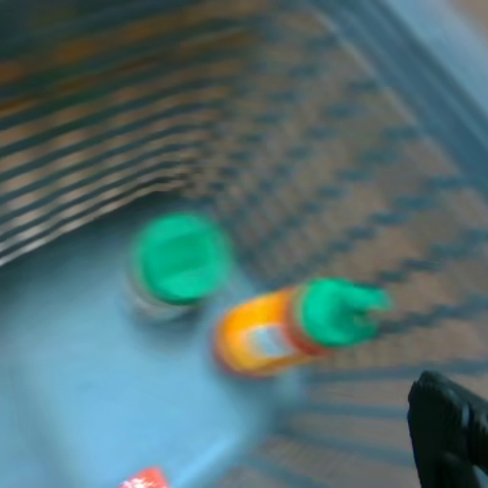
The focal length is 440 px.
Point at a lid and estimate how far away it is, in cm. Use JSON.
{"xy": [182, 246], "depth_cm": 31.4}
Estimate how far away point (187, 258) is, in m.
0.312
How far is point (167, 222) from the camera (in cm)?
31.6
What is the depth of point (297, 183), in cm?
32.3
